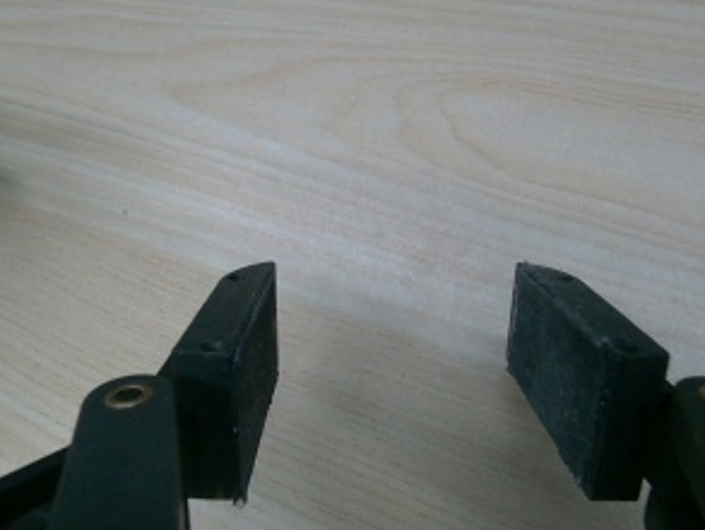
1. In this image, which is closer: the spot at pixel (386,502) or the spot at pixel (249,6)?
The spot at pixel (386,502)
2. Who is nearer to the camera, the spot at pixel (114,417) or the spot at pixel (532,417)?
The spot at pixel (114,417)
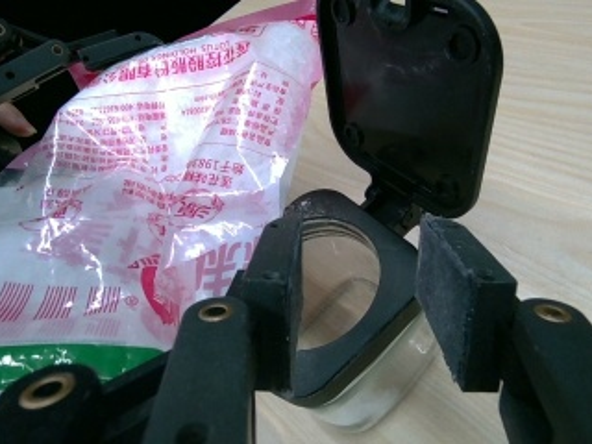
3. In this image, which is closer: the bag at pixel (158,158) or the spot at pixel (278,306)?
The spot at pixel (278,306)
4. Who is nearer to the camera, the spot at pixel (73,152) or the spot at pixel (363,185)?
The spot at pixel (73,152)
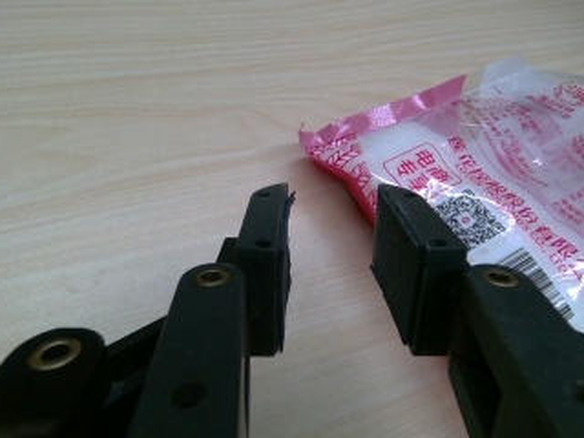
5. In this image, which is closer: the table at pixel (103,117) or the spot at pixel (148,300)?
The spot at pixel (148,300)
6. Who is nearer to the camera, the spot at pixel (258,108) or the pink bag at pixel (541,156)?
The pink bag at pixel (541,156)
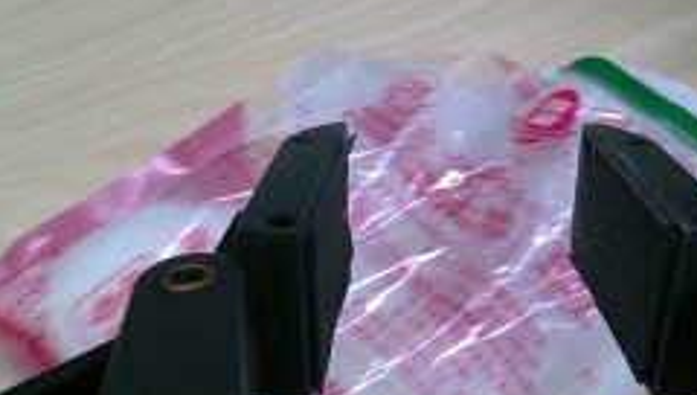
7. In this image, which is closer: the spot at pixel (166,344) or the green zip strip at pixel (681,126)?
The spot at pixel (166,344)
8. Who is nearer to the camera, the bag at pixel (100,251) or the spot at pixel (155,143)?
The bag at pixel (100,251)
